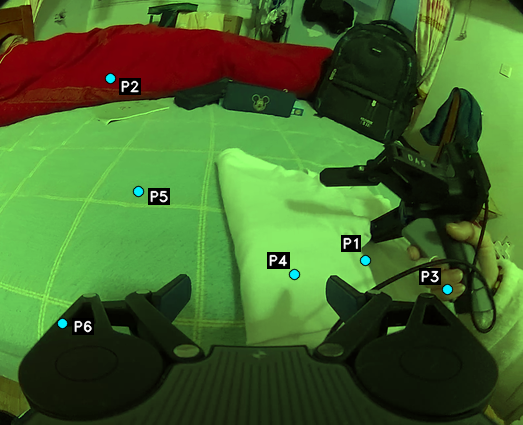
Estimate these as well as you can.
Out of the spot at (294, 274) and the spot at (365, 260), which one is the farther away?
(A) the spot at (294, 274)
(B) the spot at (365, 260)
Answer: B
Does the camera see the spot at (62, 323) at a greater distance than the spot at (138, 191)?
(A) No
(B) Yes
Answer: A
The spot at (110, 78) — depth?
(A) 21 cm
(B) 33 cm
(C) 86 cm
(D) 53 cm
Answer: D
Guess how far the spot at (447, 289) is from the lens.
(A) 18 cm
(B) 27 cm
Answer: A
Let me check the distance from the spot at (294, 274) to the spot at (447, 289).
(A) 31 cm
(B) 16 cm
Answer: B
